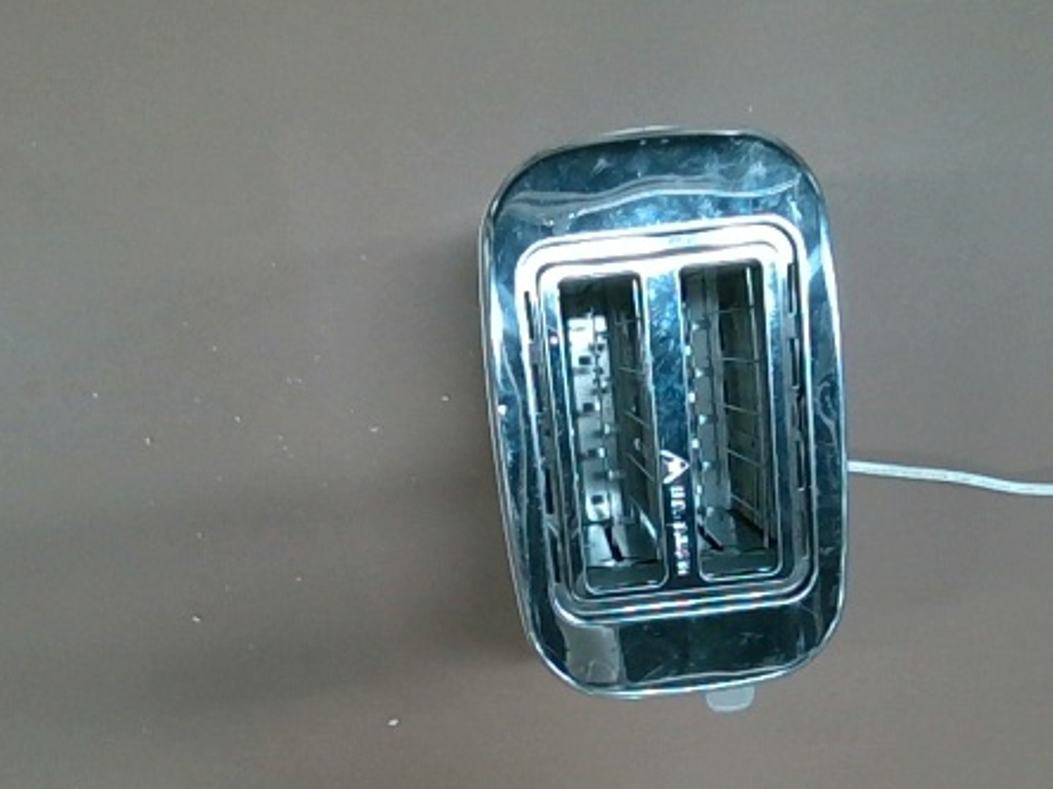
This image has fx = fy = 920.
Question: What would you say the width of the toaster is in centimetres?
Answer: 15.4

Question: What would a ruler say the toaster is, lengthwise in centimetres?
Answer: 24.8

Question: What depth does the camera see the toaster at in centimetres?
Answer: 39.2

